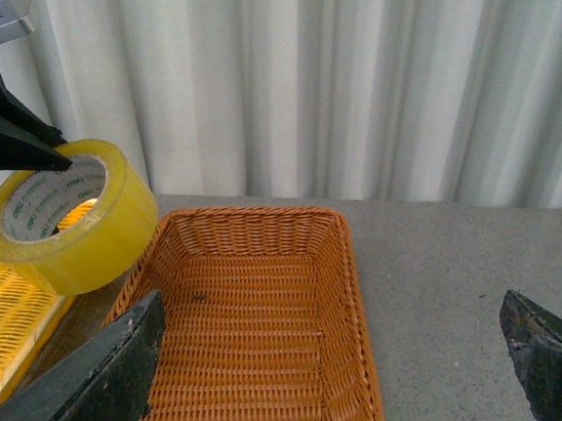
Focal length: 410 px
depth of the surface at x=210, y=152: 680 mm
larger camera distance the empty brown basket at x=261, y=228 or the tape at x=86, y=228: the empty brown basket
the surface at x=326, y=390 camera depth: 371 mm
estimated depth of the surface at x=193, y=20: 567 mm
